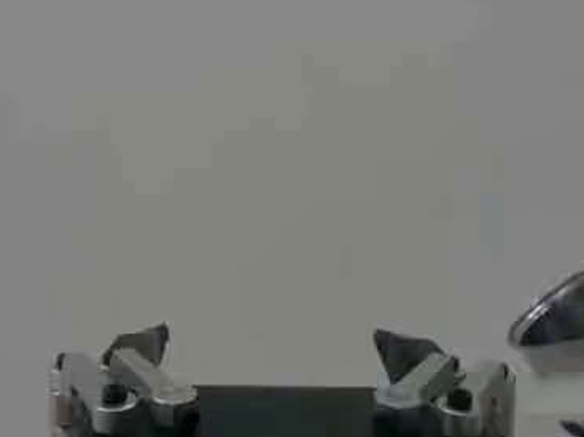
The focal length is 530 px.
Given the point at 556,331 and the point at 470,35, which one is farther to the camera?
the point at 470,35

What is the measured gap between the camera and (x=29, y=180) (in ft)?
2.242

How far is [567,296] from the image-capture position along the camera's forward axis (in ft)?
1.757

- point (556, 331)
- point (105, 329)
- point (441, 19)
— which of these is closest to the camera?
point (556, 331)

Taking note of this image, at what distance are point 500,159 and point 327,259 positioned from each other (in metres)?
0.303

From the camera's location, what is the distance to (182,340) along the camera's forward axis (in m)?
0.687

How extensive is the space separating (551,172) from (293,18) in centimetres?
44.4

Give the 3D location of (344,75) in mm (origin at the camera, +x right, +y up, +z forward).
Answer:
(76, 212, 780)

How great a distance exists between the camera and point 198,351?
27.05 inches

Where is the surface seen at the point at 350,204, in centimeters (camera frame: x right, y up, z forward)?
(8.1, 2.0, 74.6)

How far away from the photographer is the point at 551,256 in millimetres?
777

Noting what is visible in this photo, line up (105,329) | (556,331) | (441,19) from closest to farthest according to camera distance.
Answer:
(556,331)
(105,329)
(441,19)

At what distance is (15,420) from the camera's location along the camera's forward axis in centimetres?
65.3

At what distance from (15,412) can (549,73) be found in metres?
0.913

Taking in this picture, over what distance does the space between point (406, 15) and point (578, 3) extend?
0.959ft

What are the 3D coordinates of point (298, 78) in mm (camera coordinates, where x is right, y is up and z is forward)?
(8, 204, 765)

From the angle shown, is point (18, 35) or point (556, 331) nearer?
point (556, 331)

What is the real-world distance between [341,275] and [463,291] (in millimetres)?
172

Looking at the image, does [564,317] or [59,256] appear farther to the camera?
[59,256]

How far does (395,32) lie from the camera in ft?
2.658

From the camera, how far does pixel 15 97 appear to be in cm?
68.9

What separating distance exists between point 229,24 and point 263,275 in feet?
1.200

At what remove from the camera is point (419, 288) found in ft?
2.423
